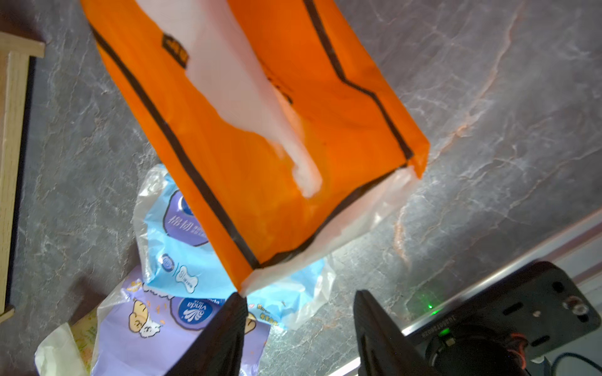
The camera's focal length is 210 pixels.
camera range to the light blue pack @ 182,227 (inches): 6.4
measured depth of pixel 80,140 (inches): 7.6
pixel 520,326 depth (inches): 7.6
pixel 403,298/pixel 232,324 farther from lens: pixel 403,298
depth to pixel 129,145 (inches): 7.5
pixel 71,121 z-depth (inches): 7.5
